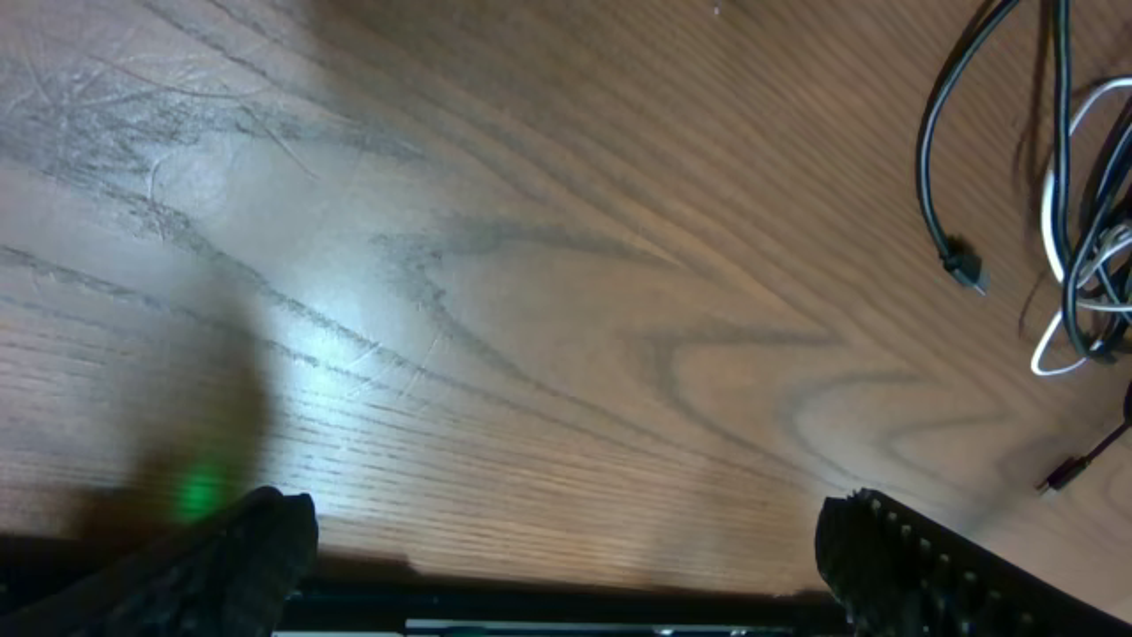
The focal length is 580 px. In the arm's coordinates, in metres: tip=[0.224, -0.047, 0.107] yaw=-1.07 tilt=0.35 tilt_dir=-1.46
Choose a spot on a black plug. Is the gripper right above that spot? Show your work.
Black plug: pixel (961, 259)
Where the gripper would land: (453, 231)
Error right in the picture: about 0.233 m
Error up in the picture: about -0.042 m
Picture right, in the arm's axes = (cos(yaw), sin(yaw)) = (cos(-1.07), sin(-1.07)) = (0.480, -0.877)
Picture up, in the arm's axes = (-sin(yaw), cos(yaw)) = (0.877, 0.480)
Move = error right * picture right + error up * picture up = 0.233 * (0.480, -0.877) + (-0.042) * (0.877, 0.480) = (0.075, -0.225) m
Goal = tip + move = (0.224, -0.047) + (0.075, -0.225) = (0.299, -0.272) m
Length of the move = sqrt(0.075^2 + (-0.225)^2) = 0.237 m
Lined up (within 0.02 m)? 0.237 >= 0.02, so no
